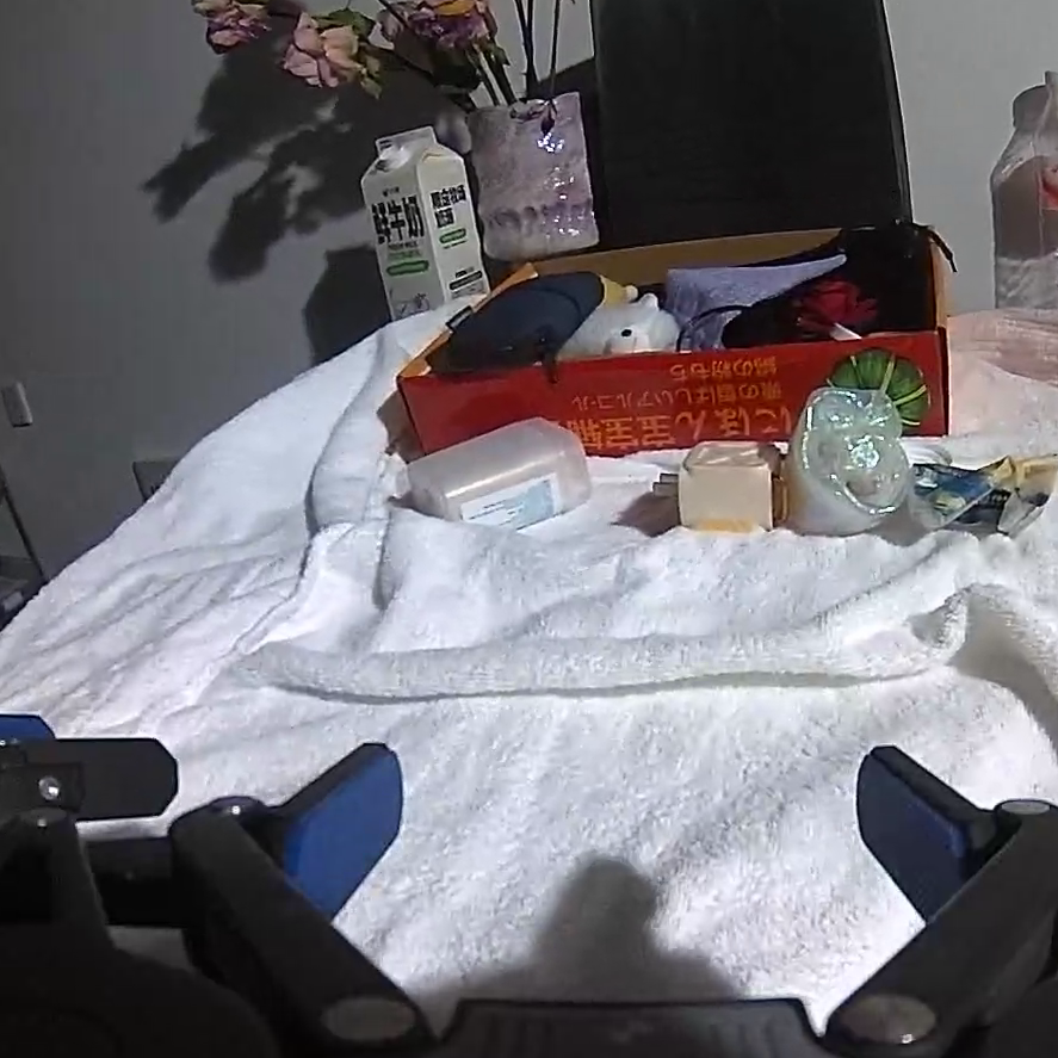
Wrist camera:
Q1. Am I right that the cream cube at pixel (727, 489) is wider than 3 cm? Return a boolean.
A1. true

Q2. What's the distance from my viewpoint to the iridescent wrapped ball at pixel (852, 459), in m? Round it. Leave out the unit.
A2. 0.37

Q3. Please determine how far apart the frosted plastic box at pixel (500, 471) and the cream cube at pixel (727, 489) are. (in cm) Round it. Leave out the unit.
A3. 12

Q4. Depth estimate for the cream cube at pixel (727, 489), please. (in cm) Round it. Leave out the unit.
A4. 39

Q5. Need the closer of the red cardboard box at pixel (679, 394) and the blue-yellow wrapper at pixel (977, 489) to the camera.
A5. blue-yellow wrapper

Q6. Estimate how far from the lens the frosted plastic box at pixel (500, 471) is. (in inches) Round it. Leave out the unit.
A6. 18

